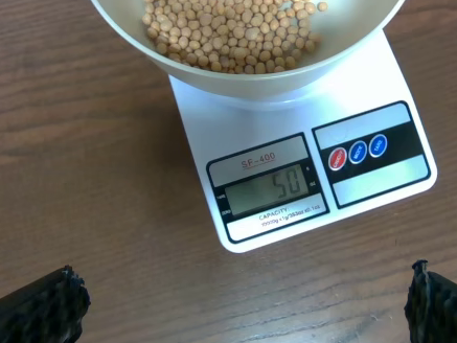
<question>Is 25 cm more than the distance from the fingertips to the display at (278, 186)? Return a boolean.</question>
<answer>True</answer>
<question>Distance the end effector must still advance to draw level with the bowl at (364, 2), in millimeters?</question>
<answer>Estimated 159 mm.</answer>
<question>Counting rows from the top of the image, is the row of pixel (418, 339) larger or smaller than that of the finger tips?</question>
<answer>The row number is larger for pixel (418, 339).</answer>
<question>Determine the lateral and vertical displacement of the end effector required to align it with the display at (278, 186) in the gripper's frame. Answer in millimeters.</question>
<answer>The gripper should go 21 mm to the right and 34 mm down.</answer>
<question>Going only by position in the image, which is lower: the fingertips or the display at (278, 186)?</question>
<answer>The fingertips are lower in the image.</answer>
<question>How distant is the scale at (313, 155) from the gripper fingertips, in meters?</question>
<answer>It measures 0.141 m.</answer>
